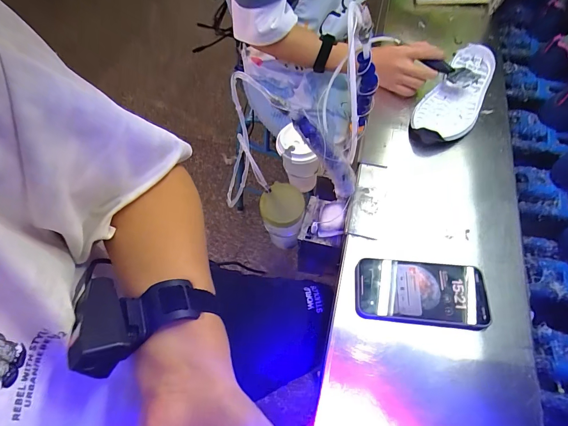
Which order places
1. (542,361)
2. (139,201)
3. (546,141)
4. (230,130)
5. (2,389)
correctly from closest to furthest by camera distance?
(2,389)
(139,201)
(542,361)
(546,141)
(230,130)

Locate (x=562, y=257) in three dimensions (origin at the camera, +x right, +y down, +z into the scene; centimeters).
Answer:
(42.9, 6.9, 50.7)

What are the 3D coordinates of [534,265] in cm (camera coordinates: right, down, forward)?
(37.5, 7.8, 49.0)

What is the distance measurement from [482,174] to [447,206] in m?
0.091

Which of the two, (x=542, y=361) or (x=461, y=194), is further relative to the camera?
(x=461, y=194)

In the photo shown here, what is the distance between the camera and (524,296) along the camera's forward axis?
0.436 metres

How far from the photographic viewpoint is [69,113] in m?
0.189

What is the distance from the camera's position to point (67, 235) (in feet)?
0.785

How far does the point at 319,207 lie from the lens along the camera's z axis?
0.575 metres

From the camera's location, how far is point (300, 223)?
566mm

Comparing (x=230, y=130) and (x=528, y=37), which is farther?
(x=230, y=130)

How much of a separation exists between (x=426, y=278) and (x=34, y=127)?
435 mm

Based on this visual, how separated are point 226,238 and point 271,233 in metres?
0.789

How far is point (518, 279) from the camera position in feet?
1.458

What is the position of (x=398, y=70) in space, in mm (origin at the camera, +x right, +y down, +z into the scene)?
(213, -265, 609)

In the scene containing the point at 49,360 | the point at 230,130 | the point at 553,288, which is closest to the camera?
the point at 49,360

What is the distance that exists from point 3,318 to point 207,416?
0.141 m

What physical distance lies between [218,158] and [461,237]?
1397 mm

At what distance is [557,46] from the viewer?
64.6cm

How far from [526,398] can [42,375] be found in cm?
47.2

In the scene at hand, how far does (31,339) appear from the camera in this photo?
0.219 m

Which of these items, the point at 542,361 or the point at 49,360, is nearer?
the point at 49,360

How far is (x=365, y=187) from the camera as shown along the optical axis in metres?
0.529
